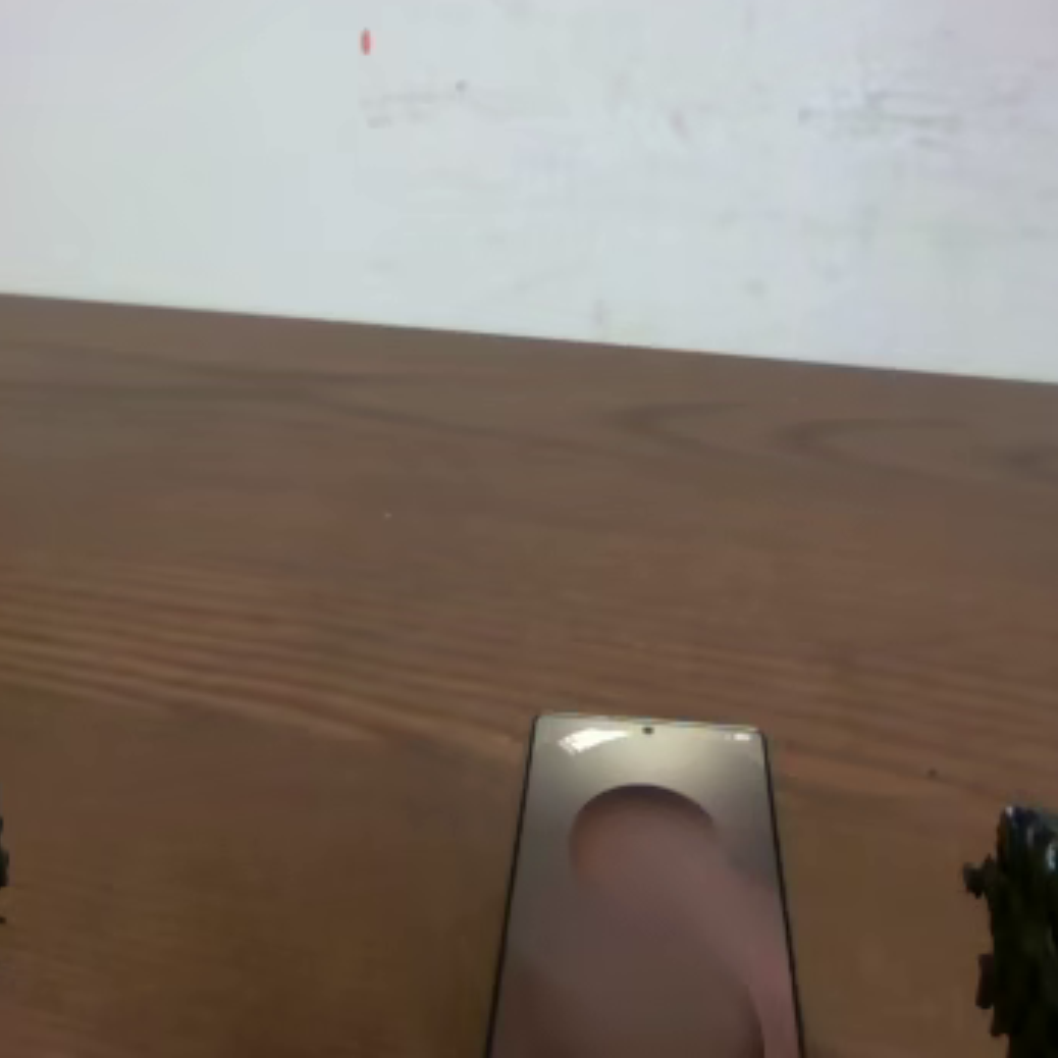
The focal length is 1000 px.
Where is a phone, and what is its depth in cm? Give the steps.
Position in the image: (643, 955)
Opposite edges: (512, 886), (781, 886)
Apparent size = 781 - 512 = 269 px
Physical size: about 7.9 cm
Distance from the camera = focal length * physical size / apparent size = 1000 * 7.9 / 269 = 29.4 cm
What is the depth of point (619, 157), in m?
0.57
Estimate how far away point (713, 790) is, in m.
0.32
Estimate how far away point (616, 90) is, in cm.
55.2
